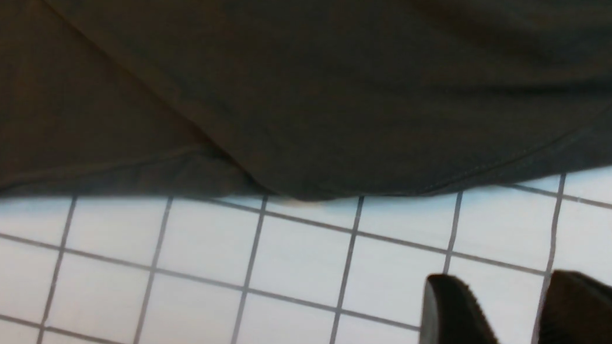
how far apart point <105, 219> and the tablecloth seen at <217, 271>
[centimetres] 6.4cm.
Checking: how far is point <337, 213> from my camera right now? [centimetres] 27.0cm.
I want to know how far the tablecloth seen at <217, 271> is from the camera. [centimetres] 27.0cm.
Does point <125, 47> lie beyond 10cm of the camera? (yes/no) Yes.
From where this photo was taken, how far away is point <105, 219>? [centimetres] 27.4cm.
How far is point <405, 100> from me, looking through this camera? [centimetres] 27.3cm.
How much distance separates the camera from point <565, 84>? [centimetres] 27.1cm.
What distance is there between point <405, 100> and point <337, 213>? [centimetres] 6.8cm.
